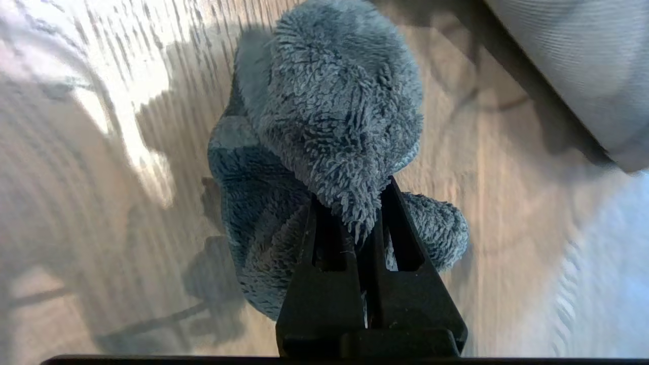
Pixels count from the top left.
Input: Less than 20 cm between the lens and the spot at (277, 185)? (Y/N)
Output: Y
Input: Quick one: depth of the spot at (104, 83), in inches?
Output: 6.5
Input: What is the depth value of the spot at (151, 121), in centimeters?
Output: 17.9
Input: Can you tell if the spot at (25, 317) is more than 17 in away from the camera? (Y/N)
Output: N
